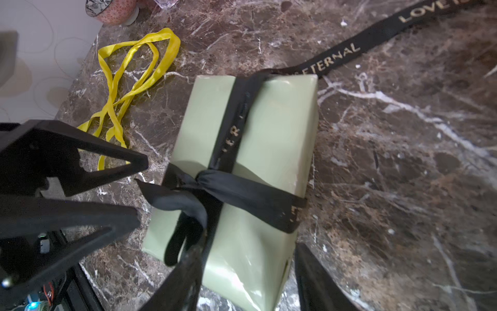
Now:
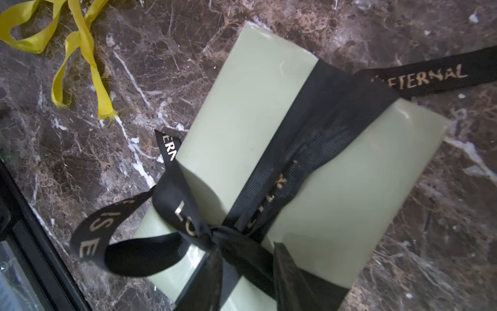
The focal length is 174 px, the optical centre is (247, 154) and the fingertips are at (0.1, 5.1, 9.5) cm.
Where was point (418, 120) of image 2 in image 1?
[295, 82]
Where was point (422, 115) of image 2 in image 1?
[296, 79]
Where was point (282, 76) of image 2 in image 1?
[218, 92]
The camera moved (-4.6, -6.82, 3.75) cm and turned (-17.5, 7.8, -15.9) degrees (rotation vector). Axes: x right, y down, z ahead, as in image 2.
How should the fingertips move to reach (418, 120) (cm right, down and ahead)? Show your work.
In image 1: (295, 82)
Lens distortion: small
With the camera's turn undone = (295, 82) rotated by (17.5, -7.8, 15.9) degrees = (305, 30)
Parallax in x = 305 - 418 = -113 px
Pixels from centre = 305 - 247 = 58 px
Depth = (focal length * move right - pixels from centre * move ahead) / parallax = (174 * (-4.6) - 58 * 3.75) / (-113) = (-800.4 - 217.5) / (-113) = -1017.9 / (-113) = 9.0 cm
Right of the camera ~ 8.9 cm
Down from the camera ~ -1.6 cm
Offset = (right, down, depth) - fingertips = (8.9, -1.6, 9.0) - (0.1, 5.1, 9.5) = (8.8, -6.7, -0.5) cm
Between the fingers? no
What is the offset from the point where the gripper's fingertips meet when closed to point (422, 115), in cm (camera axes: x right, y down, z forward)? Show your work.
In image 1: (296, 79)
Lens distortion: small
With the camera's turn undone = (296, 79) rotated by (17.5, -7.8, 15.9) degrees = (307, 27)
Parallax in x = 307 - 422 = -115 px
Pixels from centre = 307 - 247 = 60 px
Depth = (focal length * move right - pixels from centre * move ahead) / parallax = (174 * (-4.6) - 60 * 3.75) / (-115) = (-800.4 - 225) / (-115) = -1025.4 / (-115) = 8.9 cm
Right of the camera ~ 8.9 cm
Down from the camera ~ -1.8 cm
Offset = (right, down, depth) - fingertips = (8.9, -1.8, 8.9) - (0.1, 5.1, 9.5) = (8.8, -6.9, -0.6) cm
Between the fingers? no
